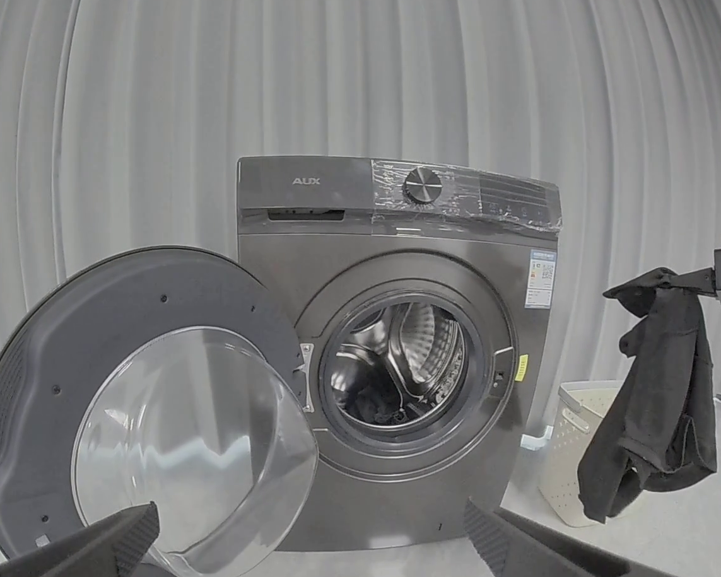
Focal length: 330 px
distance camera to pixel <468, 159>: 98 cm
3D dist pixel <287, 304> to pixel <491, 224>: 38 cm
pixel <491, 224> z distance from camera: 57 cm
